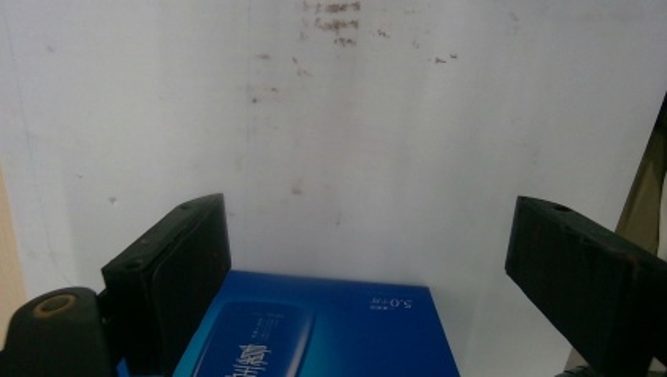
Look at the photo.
1. Are the camera and the point at <556, 137> separated by more than 10 centimeters? Answer yes or no.
Yes
2. Give me the direct distance from the point at <46, 121> to the box seen at <315, 330>. (in centimeters) Number only.
26.5
3. For this image, determine the depth of the box seen at <315, 330>. (in centimeters) Number only.
23.3
4. Along the viewing direction, how far away is the point at <46, 121> (centimeters)? Number only.
26.9
5. What is the Euclidean distance between the point at <556, 137> and the point at <19, 156> (centimeters)? Number only.
42.5
6. what is distance of the point at <19, 156> to the camera
(in centimeters) Number only.
27.9
7. How far into the scene is the point at <129, 99>, counting from the camera (centimeters)? Number only.
26.0
8. How far does the point at <480, 126> sit from the point at <608, 91> (centimeters)? Number only.
9.1
